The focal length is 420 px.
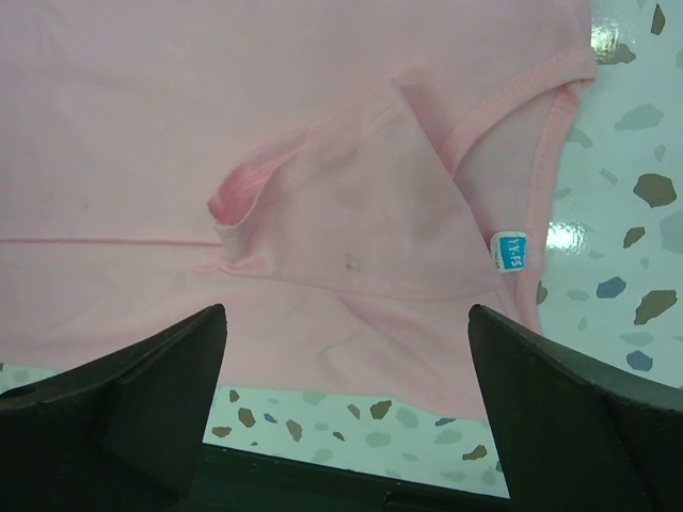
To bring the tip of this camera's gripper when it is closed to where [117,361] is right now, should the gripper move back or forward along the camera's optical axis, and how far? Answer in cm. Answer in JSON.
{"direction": "back", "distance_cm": 5.7}

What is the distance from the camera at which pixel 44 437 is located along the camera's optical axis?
6.1 centimetres

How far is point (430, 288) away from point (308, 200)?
0.094 meters

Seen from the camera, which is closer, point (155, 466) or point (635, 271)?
point (155, 466)

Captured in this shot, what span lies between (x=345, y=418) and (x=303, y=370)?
49 mm

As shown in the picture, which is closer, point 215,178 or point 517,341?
point 517,341

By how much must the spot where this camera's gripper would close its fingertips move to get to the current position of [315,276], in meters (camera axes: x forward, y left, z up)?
(0.129, 0.021, 0.009)

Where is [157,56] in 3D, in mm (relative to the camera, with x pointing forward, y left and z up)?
(252, 117, 125)

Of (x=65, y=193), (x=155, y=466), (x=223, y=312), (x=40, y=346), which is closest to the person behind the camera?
(x=155, y=466)

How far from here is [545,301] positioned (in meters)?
0.249

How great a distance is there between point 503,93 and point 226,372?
0.879 feet

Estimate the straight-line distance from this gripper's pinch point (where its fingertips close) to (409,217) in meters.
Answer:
0.117

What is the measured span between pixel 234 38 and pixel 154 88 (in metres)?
0.062

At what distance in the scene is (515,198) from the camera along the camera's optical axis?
233 millimetres

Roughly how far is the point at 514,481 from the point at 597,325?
0.572 ft

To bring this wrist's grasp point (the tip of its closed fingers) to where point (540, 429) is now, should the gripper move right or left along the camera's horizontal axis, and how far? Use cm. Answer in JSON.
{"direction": "right", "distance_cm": 4.4}

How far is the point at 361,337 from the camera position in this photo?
11.25 inches

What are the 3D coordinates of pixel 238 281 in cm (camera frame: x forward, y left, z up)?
(29.3, 7.8, -1.3)

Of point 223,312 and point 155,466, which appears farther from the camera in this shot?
point 223,312

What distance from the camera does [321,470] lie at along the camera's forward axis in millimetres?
332

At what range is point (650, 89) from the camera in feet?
0.664

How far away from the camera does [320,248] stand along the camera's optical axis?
27.0cm

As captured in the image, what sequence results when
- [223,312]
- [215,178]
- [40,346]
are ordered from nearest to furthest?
1. [223,312]
2. [215,178]
3. [40,346]

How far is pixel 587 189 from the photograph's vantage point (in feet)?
0.733

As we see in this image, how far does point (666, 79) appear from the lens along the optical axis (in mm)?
200

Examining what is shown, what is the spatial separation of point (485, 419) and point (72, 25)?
1.209 feet

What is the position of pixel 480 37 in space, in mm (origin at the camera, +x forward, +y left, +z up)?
(211, -66, 114)
